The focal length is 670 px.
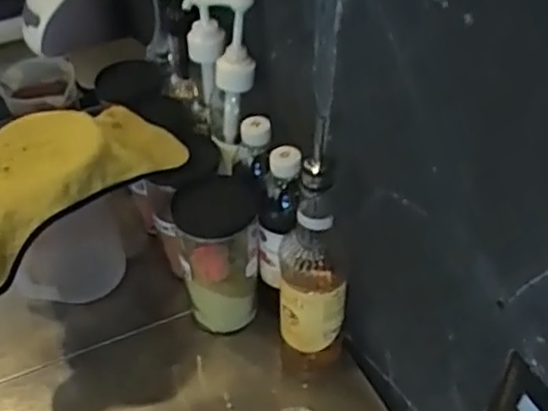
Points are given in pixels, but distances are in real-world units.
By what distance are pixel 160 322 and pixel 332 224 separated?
0.966 ft

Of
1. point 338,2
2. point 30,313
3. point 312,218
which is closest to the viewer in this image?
point 338,2

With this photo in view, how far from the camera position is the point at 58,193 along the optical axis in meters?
0.687

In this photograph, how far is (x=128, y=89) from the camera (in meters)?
0.959

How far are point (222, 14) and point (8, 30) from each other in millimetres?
747

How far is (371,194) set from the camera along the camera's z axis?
618 millimetres

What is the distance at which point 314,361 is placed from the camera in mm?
795

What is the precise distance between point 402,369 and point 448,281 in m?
0.191

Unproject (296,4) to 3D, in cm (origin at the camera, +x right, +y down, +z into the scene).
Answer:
(2.0, -18.9, 64.9)

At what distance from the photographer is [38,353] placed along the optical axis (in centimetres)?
79.5

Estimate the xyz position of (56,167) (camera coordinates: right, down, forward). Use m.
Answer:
(-0.239, -0.041, 0.720)

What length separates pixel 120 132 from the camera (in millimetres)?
796

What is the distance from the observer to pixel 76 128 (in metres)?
0.751

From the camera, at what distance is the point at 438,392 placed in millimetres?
645

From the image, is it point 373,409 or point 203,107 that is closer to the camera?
point 373,409

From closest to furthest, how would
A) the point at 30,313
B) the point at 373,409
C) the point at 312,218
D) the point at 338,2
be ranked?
the point at 338,2, the point at 312,218, the point at 373,409, the point at 30,313

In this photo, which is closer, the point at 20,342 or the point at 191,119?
the point at 20,342

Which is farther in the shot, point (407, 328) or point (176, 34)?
point (176, 34)

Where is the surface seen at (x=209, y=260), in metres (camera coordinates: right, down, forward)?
(-0.076, 0.064, 0.767)

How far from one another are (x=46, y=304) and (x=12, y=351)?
0.261 feet

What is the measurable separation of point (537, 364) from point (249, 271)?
363 mm

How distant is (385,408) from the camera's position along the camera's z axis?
0.743 metres

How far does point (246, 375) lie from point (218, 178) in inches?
9.52
